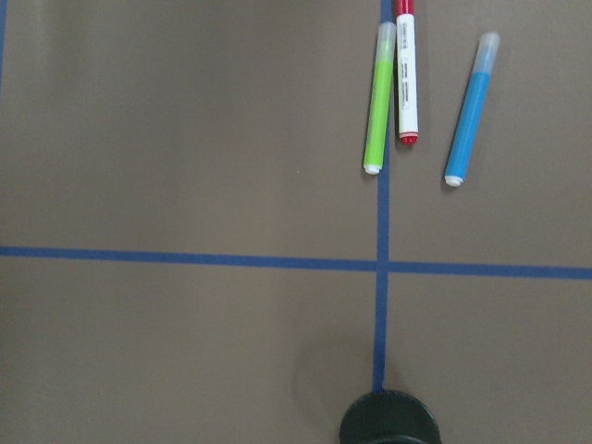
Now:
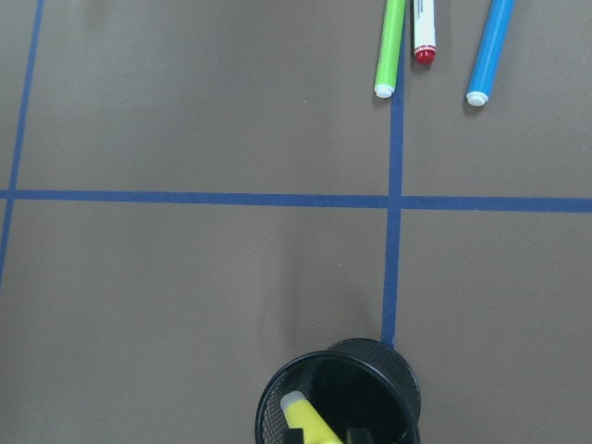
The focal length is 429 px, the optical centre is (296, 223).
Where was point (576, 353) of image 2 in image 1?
[524, 353]
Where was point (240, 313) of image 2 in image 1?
[206, 321]
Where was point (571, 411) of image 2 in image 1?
[517, 404]
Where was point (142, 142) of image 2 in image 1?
[89, 143]
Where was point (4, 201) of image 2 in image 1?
out of view
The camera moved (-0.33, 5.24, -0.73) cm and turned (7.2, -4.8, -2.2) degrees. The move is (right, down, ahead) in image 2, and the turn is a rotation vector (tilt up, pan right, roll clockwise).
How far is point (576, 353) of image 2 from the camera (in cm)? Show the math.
Match in image 1: (524, 353)
Lens distortion: small
With the camera's turn undone = (524, 353) rotated by (-7.2, 4.8, 2.2) degrees = (579, 434)
Shift in y = 434 − 353 = 81 px
Pixels from centre = 434 − 223 = 211 px
Depth = (focal length × move down − pixels from centre × move ahead) / shift = (429 × 5.24 − 211 × (-0.73)) / 81 = (2247.96 − (-154.03)) / 81 = 2401.99 / 81 = 29.7 cm
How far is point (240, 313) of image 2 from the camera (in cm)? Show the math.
Match in image 1: (206, 321)
Lens distortion: small
With the camera's turn undone = (206, 321) rotated by (-7.2, 4.8, 2.2) degrees = (236, 375)
Shift in y = 375 − 313 = 62 px
Pixels from centre = 375 − 223 = 152 px
Depth = (focal length × move down − pixels from centre × move ahead) / shift = (429 × 5.24 − 152 × (-0.73)) / 62 = (2247.96 − (-110.96)) / 62 = 2358.92 / 62 = 38.0 cm
